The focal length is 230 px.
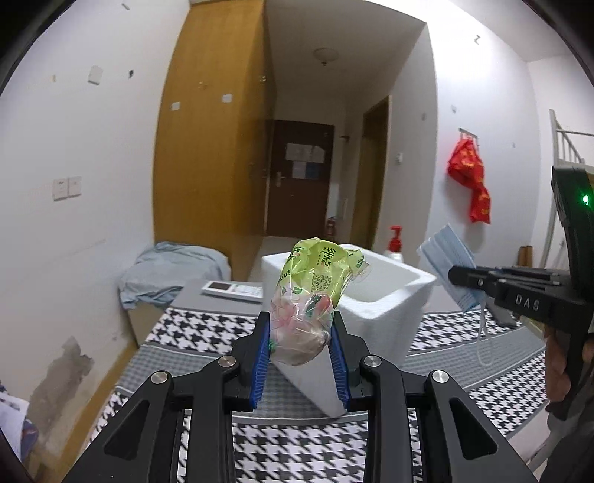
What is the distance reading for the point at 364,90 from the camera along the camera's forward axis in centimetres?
243.1

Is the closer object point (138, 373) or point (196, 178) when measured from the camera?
point (138, 373)

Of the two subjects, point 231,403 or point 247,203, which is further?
point 247,203

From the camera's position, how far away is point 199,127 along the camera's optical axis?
3.832 feet

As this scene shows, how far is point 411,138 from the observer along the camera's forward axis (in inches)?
58.01

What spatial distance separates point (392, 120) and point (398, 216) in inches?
38.14

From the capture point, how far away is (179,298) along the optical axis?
46.9 cm

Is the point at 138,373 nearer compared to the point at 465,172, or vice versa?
the point at 138,373

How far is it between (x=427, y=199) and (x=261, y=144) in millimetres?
1956

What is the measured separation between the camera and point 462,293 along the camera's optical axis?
0.612 ft

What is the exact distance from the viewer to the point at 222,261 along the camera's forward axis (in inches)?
54.30

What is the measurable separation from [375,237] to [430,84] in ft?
5.134

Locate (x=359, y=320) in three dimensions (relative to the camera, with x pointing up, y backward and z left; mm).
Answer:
(-52, -184, -51)

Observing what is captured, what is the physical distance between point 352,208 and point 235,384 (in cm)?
309.9

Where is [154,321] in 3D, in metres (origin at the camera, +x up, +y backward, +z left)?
(-0.328, -1.003, 0.760)

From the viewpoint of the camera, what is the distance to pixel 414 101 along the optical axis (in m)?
1.339

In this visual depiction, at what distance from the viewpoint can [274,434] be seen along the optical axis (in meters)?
0.207

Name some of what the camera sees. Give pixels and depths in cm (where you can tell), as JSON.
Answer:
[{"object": "mask", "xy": [446, 256], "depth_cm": 19.6}, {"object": "houndstooth cloth", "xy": [297, 446], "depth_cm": 19.4}, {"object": "white foam box", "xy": [379, 297]}, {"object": "white remote", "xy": [234, 290], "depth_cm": 50.8}]
